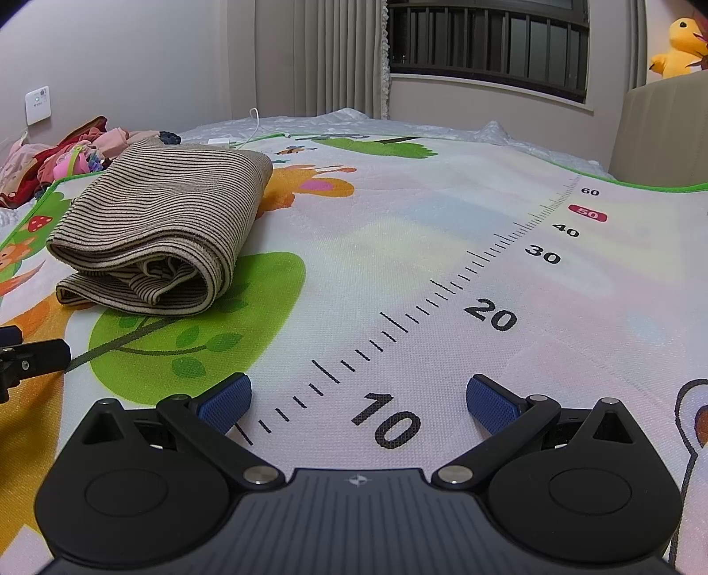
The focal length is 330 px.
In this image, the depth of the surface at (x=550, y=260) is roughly 23.2cm.
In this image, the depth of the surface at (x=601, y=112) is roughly 120.2cm.
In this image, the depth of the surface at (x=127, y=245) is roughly 16.7cm.
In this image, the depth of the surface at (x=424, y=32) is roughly 158.7cm.
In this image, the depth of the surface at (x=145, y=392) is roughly 13.6cm.
